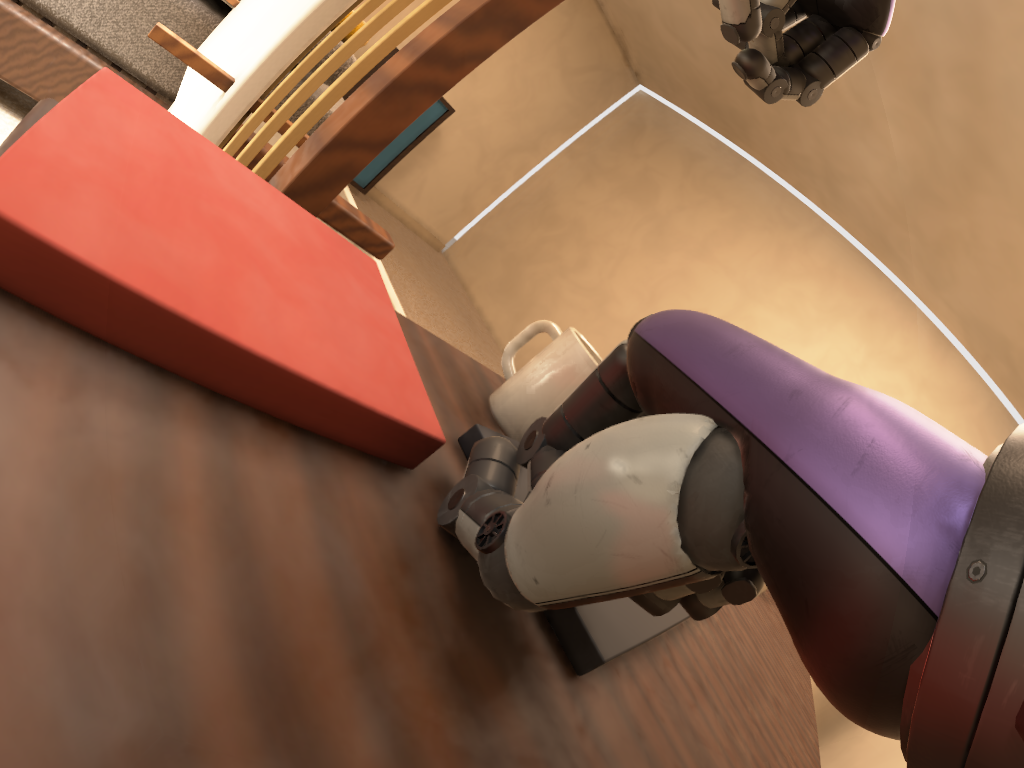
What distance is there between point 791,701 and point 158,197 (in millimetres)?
950

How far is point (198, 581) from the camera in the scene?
113mm

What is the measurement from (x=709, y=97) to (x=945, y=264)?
88.72 inches

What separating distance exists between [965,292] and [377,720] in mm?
3367

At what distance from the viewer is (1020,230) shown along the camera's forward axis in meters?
1.429

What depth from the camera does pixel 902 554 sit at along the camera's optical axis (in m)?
0.067

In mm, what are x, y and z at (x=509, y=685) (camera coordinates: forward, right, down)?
(190, -1, 125)

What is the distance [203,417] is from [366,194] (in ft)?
14.906

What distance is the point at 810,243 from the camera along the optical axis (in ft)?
10.849

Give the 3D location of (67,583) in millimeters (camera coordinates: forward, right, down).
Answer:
(80, -100, 45)

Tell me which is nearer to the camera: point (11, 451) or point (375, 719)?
point (11, 451)

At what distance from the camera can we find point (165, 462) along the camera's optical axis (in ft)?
0.421

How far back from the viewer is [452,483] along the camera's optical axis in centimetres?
27.7

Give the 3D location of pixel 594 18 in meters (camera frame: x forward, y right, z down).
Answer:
(3.754, 0.729, -3.231)

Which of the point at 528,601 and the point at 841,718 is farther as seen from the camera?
the point at 841,718

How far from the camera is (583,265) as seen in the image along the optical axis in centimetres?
427.8

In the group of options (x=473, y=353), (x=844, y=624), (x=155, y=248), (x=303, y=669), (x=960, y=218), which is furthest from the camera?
(x=473, y=353)

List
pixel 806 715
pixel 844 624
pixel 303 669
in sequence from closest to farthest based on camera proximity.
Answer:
1. pixel 844 624
2. pixel 303 669
3. pixel 806 715

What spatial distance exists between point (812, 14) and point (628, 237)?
4.004 meters

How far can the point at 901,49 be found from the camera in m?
1.425

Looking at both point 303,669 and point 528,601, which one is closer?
point 303,669

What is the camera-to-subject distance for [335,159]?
1.163 feet

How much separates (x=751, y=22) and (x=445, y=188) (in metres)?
4.674
